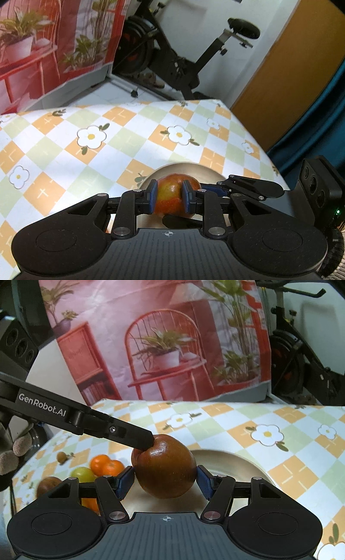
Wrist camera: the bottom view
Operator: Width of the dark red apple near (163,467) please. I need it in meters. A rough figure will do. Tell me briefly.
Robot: 0.05 m wide.
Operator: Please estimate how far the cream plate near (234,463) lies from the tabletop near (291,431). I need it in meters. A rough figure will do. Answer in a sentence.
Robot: That's roughly 0.13 m.
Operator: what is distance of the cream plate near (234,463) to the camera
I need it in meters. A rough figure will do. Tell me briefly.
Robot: 0.18 m, roughly.
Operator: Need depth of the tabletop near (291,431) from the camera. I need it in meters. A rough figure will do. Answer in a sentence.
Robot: I'd say 0.21 m.
